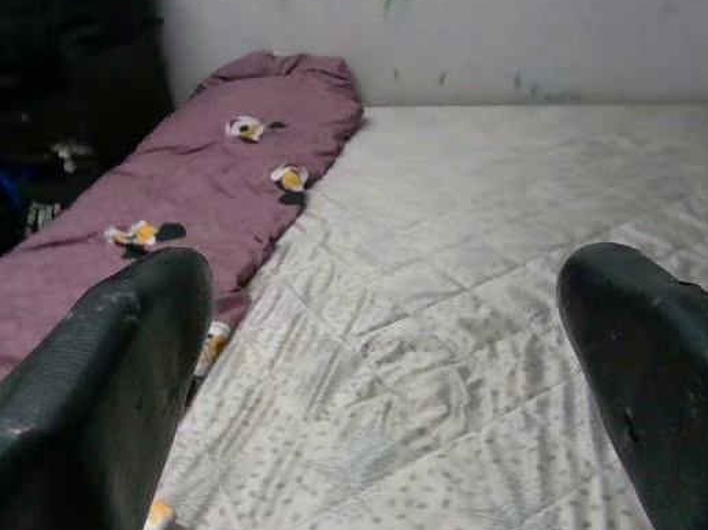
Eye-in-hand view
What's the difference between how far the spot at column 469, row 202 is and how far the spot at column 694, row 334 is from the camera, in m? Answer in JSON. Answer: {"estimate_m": 0.856}
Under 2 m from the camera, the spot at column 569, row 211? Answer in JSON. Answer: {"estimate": true}
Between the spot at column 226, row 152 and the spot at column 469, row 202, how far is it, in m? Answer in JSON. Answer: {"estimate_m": 0.512}
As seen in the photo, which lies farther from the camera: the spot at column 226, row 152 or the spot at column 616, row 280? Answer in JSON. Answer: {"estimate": "spot at column 226, row 152"}
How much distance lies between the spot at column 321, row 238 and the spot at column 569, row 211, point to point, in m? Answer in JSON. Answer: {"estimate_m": 0.389}
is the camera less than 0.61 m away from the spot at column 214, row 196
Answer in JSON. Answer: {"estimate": false}
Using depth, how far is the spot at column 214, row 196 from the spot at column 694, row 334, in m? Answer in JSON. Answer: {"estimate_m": 0.976}
